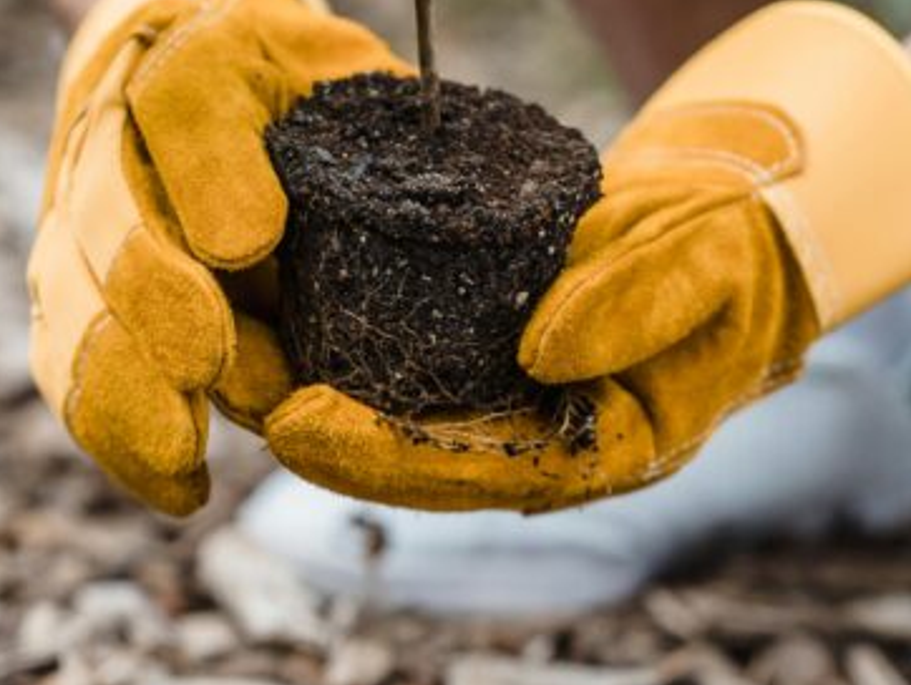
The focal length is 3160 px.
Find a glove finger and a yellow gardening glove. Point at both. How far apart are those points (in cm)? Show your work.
Glove finger: at (464, 452), depth ≈ 80.6 cm
Yellow gardening glove: at (693, 268), depth ≈ 81.1 cm
Offset in the image plane ≈ 7.5 cm
Depth offset = 81.1 − 80.6 = 0.5 cm
Straight-line distance = √(offset in the image plane² + depth offset²) = √(7.5² + 0.5²) = 7.5 cm
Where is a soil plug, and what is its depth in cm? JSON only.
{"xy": [424, 240], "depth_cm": 77.4}
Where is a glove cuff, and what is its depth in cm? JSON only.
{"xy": [849, 149], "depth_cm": 85.4}
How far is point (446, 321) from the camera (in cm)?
78.8
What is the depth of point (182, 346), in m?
0.786
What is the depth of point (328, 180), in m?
0.780
